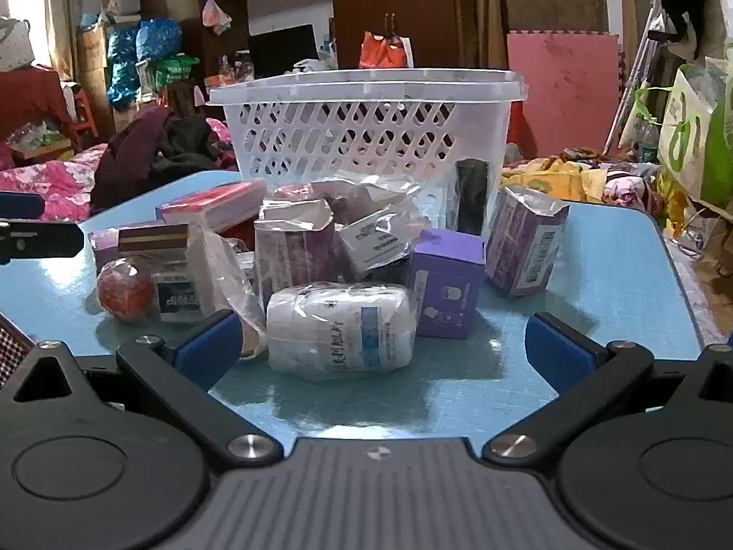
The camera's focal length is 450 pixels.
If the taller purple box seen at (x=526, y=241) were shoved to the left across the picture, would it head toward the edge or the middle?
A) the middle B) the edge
A

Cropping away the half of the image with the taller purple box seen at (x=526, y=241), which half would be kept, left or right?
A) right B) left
B

